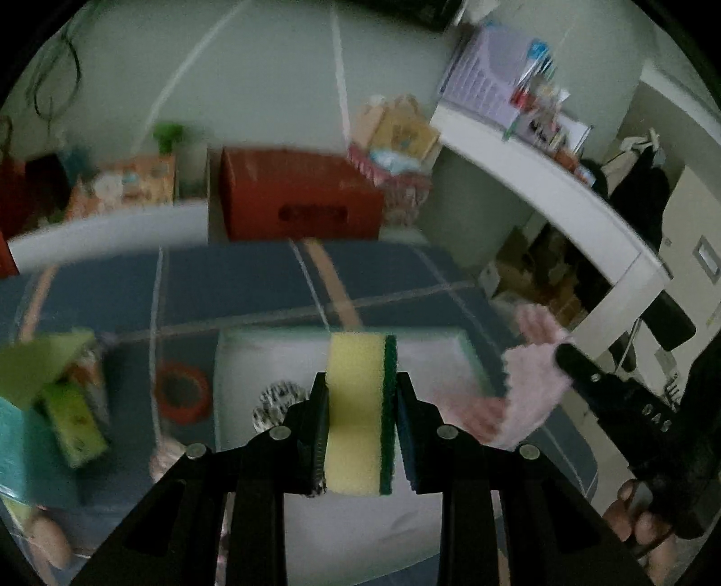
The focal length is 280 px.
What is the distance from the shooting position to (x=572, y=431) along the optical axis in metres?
0.34

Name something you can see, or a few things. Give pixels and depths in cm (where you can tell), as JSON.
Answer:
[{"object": "white desk", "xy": [563, 198], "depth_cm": 41.8}, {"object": "yellow sponge", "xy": [356, 405], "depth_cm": 10.7}, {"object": "red ring", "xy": [181, 392]}, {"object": "white bin", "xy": [107, 234]}, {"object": "white tray", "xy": [253, 360], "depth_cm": 25.5}, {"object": "red box", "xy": [298, 198], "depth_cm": 47.6}]

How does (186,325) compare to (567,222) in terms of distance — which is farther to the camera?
(567,222)

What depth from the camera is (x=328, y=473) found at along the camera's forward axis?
99 millimetres

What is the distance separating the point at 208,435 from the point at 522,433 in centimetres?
24.8

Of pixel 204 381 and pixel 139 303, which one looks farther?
pixel 139 303

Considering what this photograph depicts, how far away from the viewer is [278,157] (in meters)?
0.54

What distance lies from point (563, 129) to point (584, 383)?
3.036 ft

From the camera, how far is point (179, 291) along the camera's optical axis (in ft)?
0.91

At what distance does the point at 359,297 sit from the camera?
37.5 cm

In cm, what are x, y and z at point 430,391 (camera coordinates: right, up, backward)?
(8.2, -9.3, -30.2)

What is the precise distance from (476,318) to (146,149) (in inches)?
31.11

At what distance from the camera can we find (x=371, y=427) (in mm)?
104

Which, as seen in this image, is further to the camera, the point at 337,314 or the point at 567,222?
the point at 567,222

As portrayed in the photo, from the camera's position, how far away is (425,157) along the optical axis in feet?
2.30

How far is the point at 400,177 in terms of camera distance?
0.61m

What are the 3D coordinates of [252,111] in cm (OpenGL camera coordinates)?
(-25.0, 46.8, -49.6)

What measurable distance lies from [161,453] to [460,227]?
1.32 meters
